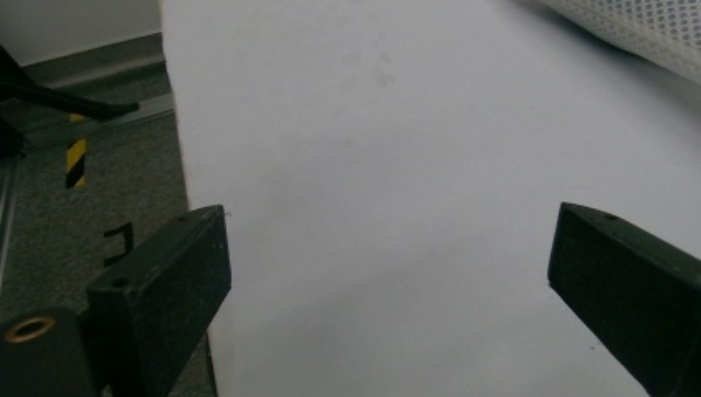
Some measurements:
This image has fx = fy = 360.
Where in the image can you see the yellow-black marker?
(76,162)

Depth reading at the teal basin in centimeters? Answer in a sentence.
I can't see the teal basin here.

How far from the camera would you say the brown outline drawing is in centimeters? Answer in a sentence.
This image doesn't seem to have a brown outline drawing in it.

